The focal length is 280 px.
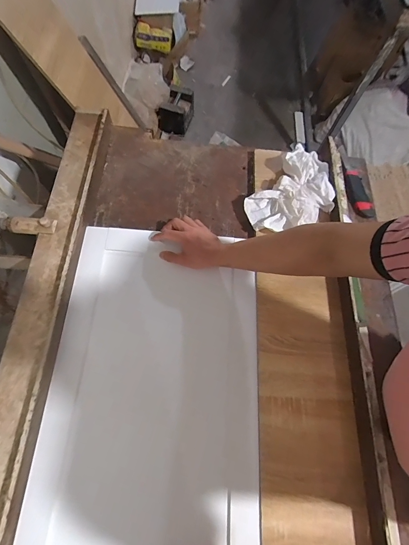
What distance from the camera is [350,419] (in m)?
0.499

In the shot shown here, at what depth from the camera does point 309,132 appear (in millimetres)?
1836

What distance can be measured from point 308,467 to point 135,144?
82.8cm

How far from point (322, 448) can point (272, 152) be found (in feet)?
2.209

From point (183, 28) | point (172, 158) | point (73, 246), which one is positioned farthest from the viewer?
point (183, 28)

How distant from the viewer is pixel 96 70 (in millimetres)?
1166

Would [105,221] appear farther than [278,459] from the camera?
Yes

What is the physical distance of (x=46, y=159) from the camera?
39.30 inches

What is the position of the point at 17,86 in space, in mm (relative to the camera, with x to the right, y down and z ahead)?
(-683, -680, 1013)

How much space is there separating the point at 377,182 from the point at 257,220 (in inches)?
22.41

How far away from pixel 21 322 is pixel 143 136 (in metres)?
0.559

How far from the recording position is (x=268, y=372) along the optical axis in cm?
53.0

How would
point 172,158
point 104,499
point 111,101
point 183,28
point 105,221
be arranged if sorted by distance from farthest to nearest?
point 183,28 → point 111,101 → point 172,158 → point 105,221 → point 104,499

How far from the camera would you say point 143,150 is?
0.744 metres

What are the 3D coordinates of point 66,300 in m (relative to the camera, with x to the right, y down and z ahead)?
(-0.271, 0.055, 0.543)

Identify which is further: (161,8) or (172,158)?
(161,8)

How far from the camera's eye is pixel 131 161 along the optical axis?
28.50 inches

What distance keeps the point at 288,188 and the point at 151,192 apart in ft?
1.078

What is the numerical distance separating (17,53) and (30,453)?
3.754 ft

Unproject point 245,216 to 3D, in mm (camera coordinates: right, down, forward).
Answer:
(99, -133, 660)

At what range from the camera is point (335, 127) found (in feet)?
4.898

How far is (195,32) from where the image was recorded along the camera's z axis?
83.27 inches

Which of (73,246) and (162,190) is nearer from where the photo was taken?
(73,246)
